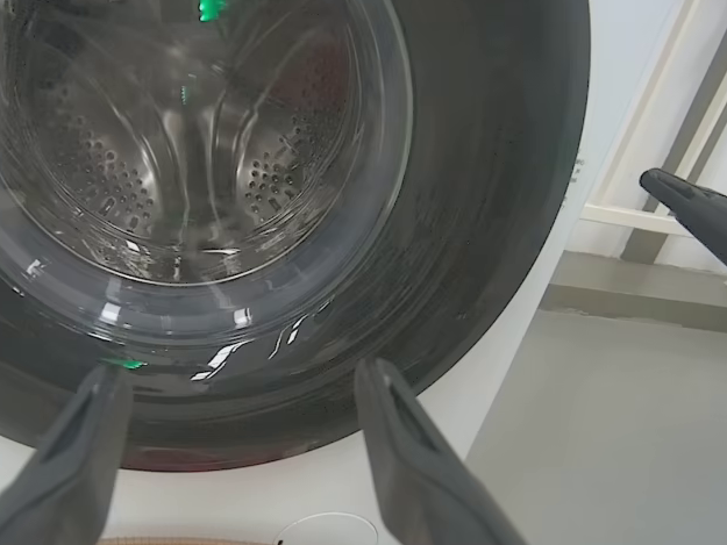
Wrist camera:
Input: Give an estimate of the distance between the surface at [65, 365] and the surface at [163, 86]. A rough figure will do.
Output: 21 centimeters
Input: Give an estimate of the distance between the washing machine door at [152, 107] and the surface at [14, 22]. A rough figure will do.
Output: 10 centimeters
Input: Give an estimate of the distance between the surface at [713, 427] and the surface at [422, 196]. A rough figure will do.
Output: 107 centimeters
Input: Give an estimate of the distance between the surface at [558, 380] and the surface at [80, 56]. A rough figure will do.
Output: 107 centimeters
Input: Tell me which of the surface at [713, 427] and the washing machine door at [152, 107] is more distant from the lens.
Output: the surface at [713, 427]
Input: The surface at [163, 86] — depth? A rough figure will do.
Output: 37 centimeters
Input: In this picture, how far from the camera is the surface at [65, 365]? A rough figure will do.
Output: 37 centimeters
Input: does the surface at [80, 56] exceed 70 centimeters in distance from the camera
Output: no
